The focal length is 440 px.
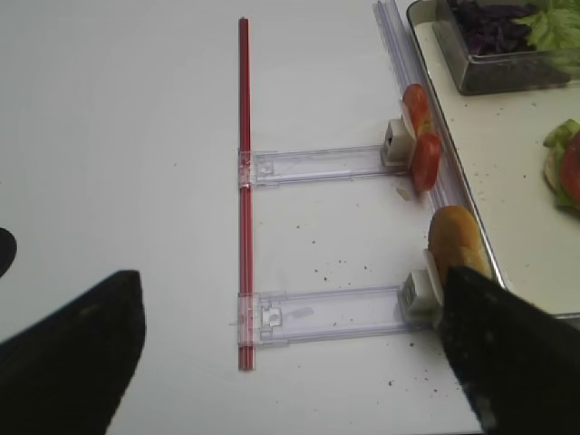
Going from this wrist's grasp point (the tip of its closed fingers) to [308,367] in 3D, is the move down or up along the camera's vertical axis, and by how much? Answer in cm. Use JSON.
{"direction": "down", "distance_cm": 9.1}

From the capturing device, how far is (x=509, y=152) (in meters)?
0.404

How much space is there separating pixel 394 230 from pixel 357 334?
0.093 meters

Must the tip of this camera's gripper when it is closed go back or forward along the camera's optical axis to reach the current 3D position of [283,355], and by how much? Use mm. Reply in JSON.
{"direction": "forward", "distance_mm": 195}

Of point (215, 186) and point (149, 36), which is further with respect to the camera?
point (149, 36)

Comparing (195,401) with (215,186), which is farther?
(215,186)

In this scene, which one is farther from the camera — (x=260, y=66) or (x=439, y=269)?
(x=260, y=66)

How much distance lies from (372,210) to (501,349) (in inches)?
11.78

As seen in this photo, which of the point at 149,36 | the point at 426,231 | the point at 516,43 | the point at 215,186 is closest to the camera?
the point at 426,231

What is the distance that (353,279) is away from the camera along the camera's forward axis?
1.133ft

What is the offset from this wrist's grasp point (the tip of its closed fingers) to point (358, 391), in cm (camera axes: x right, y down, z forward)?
(4.4, 10.4, 18.0)

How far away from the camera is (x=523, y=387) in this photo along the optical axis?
7.4 centimetres

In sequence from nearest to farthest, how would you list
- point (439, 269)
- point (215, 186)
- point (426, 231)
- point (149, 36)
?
point (439, 269)
point (426, 231)
point (215, 186)
point (149, 36)

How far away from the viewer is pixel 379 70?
473 mm

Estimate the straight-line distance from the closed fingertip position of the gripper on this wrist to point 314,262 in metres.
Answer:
0.236

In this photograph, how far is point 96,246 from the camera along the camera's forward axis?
372 millimetres

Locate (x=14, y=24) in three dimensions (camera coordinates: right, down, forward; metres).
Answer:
(-0.337, -0.210, 0.546)

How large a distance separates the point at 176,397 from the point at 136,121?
0.267 meters

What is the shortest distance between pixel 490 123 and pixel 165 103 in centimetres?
32.2

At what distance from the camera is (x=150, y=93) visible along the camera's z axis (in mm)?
469

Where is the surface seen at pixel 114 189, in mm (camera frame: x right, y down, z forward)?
(-159, -6, 402)

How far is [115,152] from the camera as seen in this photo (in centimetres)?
42.6

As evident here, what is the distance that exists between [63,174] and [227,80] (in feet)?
0.614

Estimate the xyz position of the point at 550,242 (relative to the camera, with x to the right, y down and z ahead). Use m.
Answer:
(0.204, 0.036, 0.353)

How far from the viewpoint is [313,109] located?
0.447m

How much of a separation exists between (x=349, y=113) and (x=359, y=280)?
176 mm

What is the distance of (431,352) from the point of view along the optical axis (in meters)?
0.111
